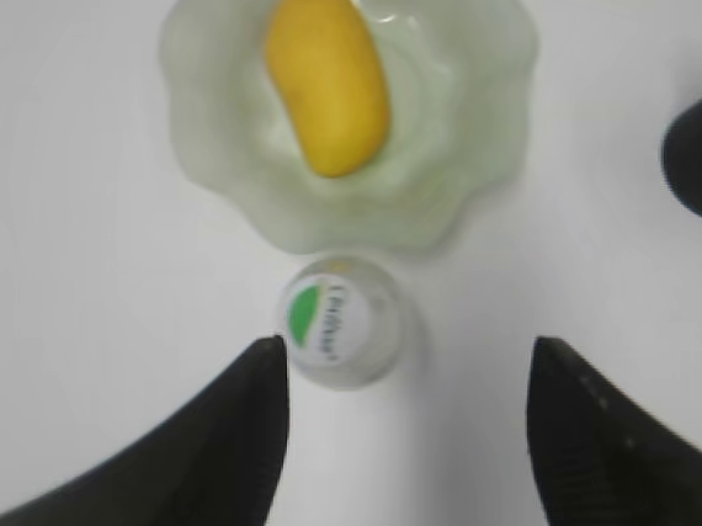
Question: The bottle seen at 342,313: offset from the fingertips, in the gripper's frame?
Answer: Left by 0.020 m / down by 0.028 m / forward by 0.074 m.

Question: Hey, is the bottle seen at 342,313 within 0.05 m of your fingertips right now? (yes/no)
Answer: No.

